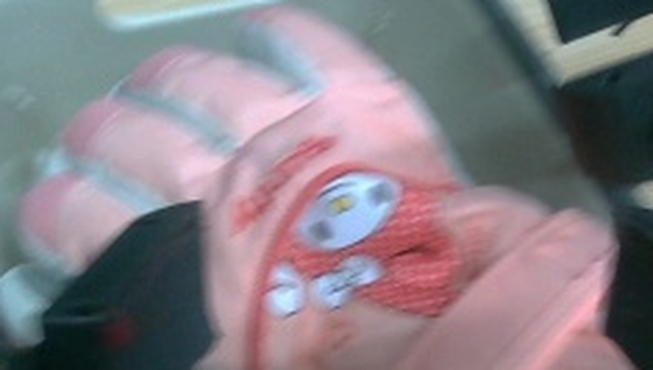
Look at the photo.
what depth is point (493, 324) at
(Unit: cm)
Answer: 11.3 cm
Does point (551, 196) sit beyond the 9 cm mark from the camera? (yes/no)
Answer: yes
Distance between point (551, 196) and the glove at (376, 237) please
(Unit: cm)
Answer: 12.0 cm
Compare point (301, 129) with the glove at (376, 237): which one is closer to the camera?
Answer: the glove at (376, 237)
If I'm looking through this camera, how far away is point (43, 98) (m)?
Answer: 0.248 m
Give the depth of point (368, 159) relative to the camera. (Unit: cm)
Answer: 15.1 cm
